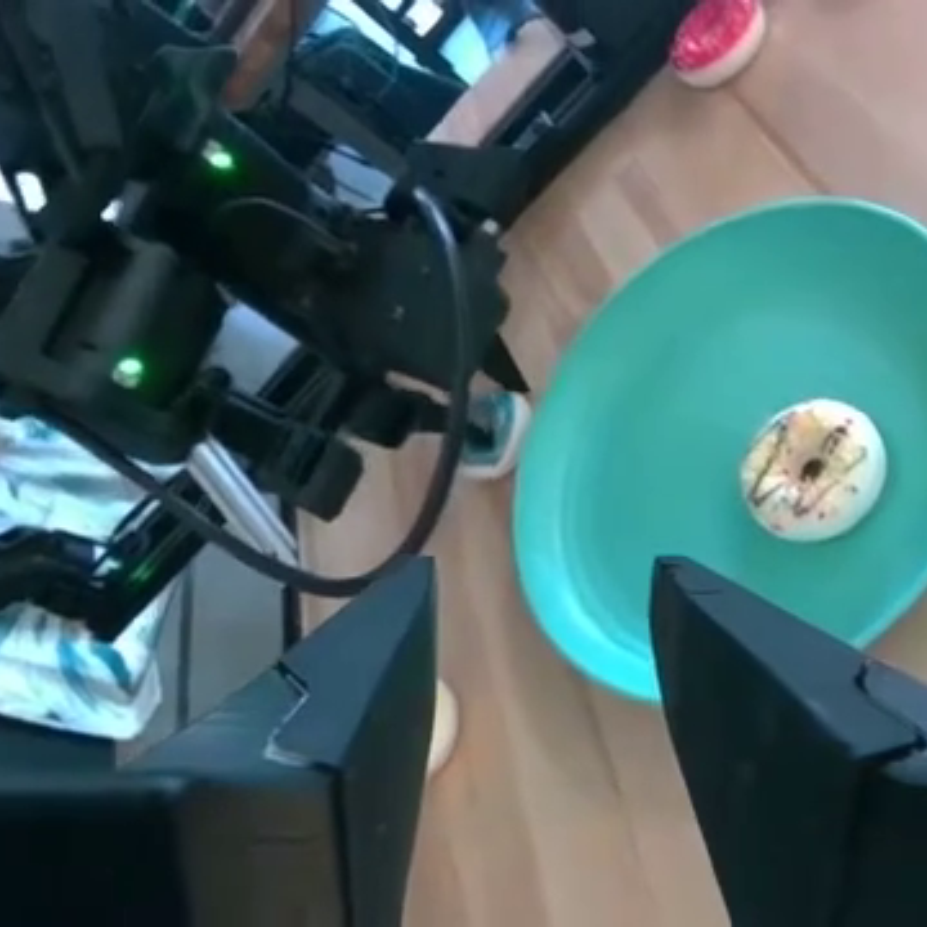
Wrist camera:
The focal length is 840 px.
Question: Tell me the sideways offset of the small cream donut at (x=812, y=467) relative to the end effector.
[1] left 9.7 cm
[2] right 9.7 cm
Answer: [2]

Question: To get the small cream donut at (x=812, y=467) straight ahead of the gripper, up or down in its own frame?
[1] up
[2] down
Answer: [2]

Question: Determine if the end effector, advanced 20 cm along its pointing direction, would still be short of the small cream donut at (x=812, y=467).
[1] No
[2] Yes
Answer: [1]

